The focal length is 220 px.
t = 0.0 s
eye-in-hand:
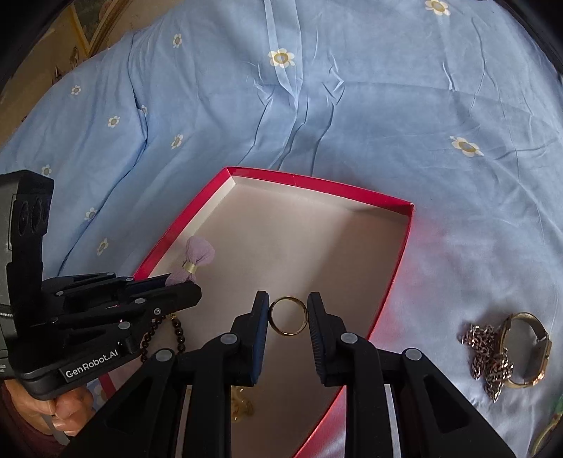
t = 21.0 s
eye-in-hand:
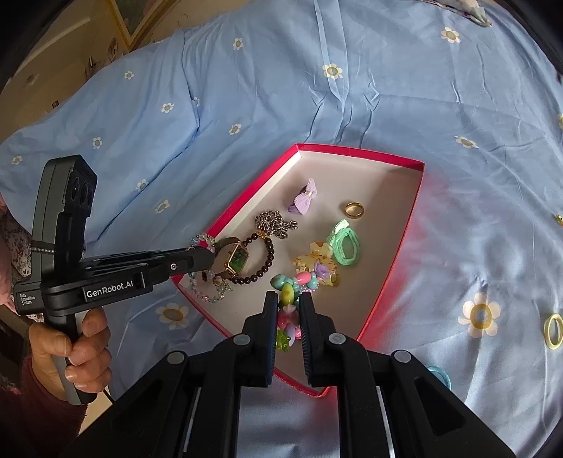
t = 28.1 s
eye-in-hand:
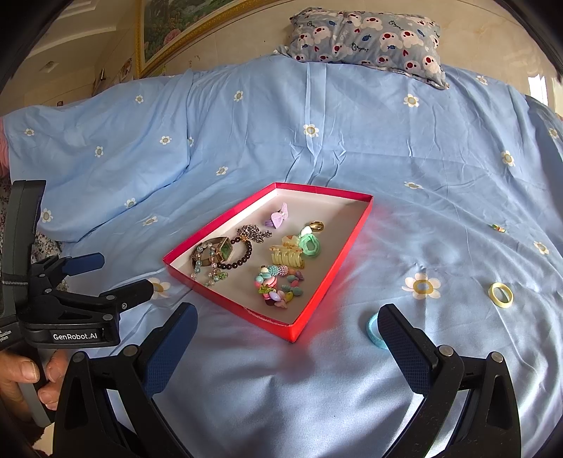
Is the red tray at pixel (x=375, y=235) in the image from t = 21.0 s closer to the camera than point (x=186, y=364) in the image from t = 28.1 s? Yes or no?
no
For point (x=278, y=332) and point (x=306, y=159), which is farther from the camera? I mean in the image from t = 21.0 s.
point (x=306, y=159)
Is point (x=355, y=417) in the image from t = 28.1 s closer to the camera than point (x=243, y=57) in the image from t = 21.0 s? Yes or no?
yes
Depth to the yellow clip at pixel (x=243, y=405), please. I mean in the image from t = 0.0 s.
11.4 centimetres
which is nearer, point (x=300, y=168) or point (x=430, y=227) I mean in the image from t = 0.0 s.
point (x=430, y=227)
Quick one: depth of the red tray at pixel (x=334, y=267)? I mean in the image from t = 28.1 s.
22.4 centimetres
